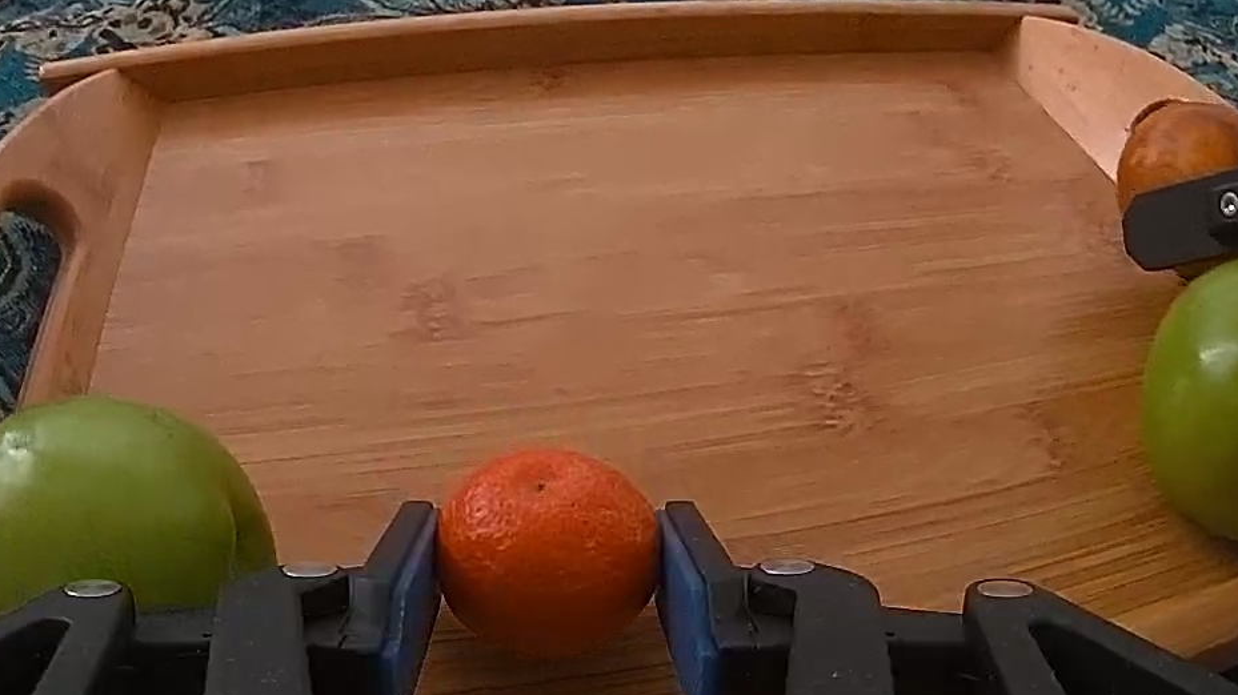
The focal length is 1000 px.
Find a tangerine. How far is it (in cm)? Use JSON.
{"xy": [547, 553], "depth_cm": 13.3}
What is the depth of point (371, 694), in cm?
9.5
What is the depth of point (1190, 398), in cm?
16.3
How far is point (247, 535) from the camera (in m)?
0.14
